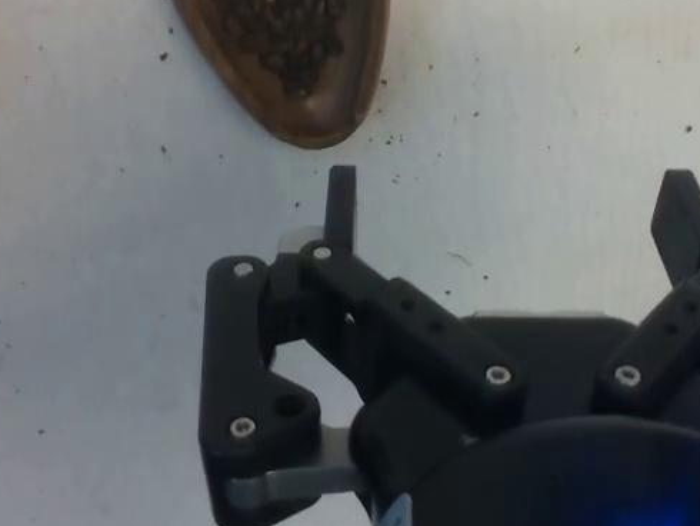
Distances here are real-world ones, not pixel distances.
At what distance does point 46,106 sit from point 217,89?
0.066m

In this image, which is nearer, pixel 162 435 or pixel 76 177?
pixel 76 177

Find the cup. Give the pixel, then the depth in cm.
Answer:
(283, 35), 33.2 cm

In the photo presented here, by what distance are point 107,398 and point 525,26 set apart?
0.279 metres

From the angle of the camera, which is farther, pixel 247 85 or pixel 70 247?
pixel 70 247

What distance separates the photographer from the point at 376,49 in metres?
0.324

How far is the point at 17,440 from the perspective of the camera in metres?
0.473

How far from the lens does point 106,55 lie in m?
0.340

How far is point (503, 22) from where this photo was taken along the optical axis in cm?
34.7

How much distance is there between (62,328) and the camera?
42.5 centimetres

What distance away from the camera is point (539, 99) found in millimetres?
372

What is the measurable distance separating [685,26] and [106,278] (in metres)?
0.275

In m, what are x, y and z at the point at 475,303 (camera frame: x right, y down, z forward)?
(0.065, 0.021, 0.446)

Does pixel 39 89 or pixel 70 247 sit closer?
pixel 39 89

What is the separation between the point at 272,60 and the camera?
33.8 centimetres

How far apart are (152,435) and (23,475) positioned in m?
0.076

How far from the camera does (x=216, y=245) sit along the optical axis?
40.3 centimetres

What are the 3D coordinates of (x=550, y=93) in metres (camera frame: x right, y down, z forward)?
(0.085, -0.072, 0.371)
